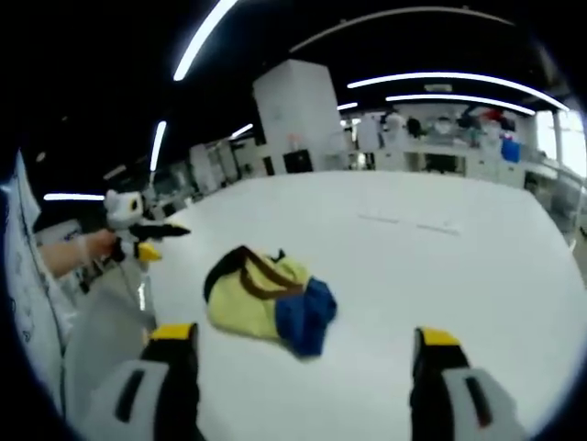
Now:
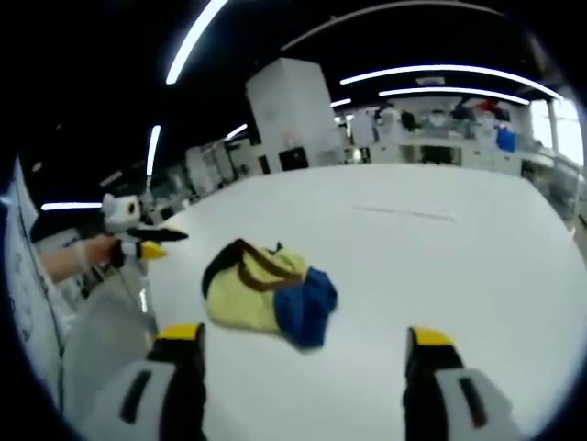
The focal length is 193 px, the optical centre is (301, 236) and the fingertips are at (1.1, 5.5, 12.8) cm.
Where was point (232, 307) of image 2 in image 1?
[233, 313]
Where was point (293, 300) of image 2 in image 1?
[295, 311]
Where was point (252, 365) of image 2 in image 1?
[252, 370]
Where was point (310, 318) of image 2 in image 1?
[310, 328]
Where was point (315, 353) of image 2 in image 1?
[312, 361]
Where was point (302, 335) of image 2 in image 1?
[302, 344]
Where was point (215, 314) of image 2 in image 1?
[216, 319]
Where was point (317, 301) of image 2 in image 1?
[317, 312]
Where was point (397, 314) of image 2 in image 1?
[396, 325]
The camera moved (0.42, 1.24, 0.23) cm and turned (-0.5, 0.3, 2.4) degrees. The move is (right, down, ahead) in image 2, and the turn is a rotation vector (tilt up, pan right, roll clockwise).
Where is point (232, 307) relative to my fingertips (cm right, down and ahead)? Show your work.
Match in image 1: (233, 313)
Lens distortion: small
With the camera's turn undone = (233, 313) rotated by (0.5, -0.3, -2.4) degrees = (235, 314)
Parallax in y = 314 - 307 = 7 px, too small to triangulate
Depth by eye ≈ 27.2 cm
Right of the camera ≈ -10.8 cm
Down from the camera ≈ 11.0 cm
From the fingertips = (right, down, depth) - fingertips = (-10.8, 11.0, 27.2) - (1.1, 5.5, 12.8) = (-11.9, 5.5, 14.4) cm
Between the fingers? no
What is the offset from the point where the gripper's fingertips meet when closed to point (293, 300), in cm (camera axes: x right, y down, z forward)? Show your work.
Match in image 1: (295, 311)
Lens distortion: small
With the camera's turn undone = (295, 311) rotated by (0.5, -0.3, -2.4) degrees = (297, 309)
Parallax in y = 309 - 300 = 9 px, too small to triangulate
Depth by eye ≈ 24.0 cm
Right of the camera ≈ -1.0 cm
Down from the camera ≈ 8.3 cm
From the fingertips = (right, down, depth) - fingertips = (-1.0, 8.3, 24.0) - (1.1, 5.5, 12.8) = (-2.1, 2.8, 11.2) cm
Between the fingers? no
